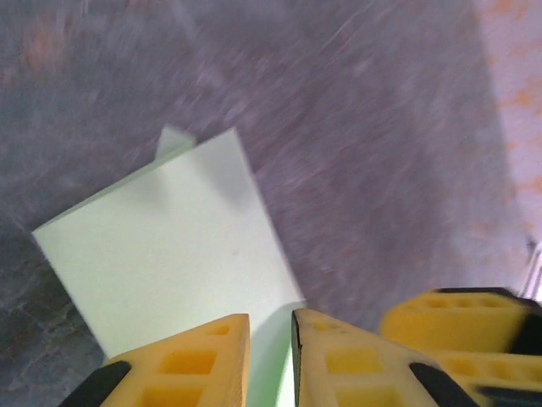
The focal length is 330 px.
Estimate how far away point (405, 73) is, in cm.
29.7
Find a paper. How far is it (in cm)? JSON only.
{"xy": [172, 252], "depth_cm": 13.5}
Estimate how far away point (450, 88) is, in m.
0.368
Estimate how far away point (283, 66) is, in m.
0.193
